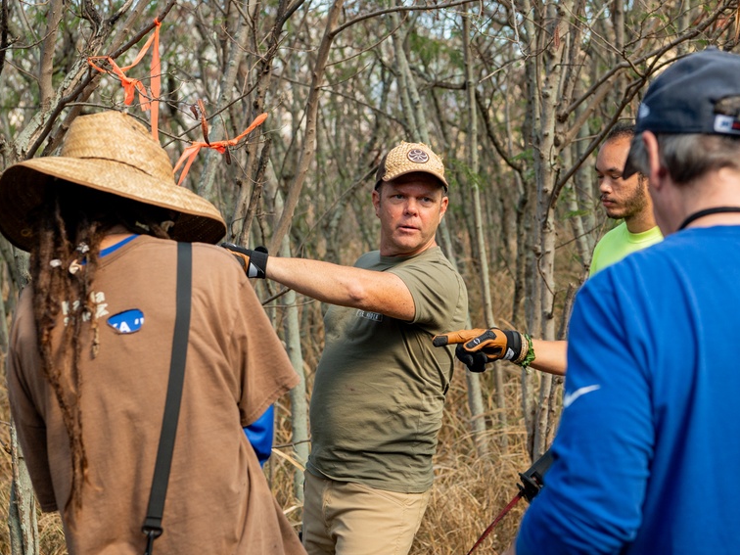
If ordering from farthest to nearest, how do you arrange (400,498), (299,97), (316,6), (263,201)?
(299,97) → (316,6) → (263,201) → (400,498)

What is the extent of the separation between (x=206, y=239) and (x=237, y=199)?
97 cm

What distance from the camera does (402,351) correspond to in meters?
3.06

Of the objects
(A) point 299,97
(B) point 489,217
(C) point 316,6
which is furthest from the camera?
(B) point 489,217

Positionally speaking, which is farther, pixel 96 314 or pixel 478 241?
pixel 478 241

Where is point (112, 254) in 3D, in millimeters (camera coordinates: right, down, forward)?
(-570, -50, 1962)

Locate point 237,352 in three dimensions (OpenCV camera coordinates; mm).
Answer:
(-305, 173, 2045)

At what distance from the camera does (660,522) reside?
148 centimetres

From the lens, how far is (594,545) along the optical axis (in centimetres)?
144

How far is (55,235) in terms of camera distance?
6.42 ft

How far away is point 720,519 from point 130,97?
1910mm

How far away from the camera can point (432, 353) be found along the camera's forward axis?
10.2ft

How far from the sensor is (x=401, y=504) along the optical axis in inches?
118

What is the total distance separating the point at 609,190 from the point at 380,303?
39.5 inches

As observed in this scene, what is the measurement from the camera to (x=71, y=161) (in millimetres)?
2028

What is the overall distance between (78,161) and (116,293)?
0.35 m

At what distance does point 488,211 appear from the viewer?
32.8 ft

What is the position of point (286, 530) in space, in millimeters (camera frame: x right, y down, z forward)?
(-207, 625, 2213)

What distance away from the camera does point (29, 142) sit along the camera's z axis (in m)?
2.71

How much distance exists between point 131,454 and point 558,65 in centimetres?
280

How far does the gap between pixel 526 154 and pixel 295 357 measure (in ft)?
5.84

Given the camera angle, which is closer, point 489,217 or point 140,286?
point 140,286

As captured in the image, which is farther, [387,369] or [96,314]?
[387,369]
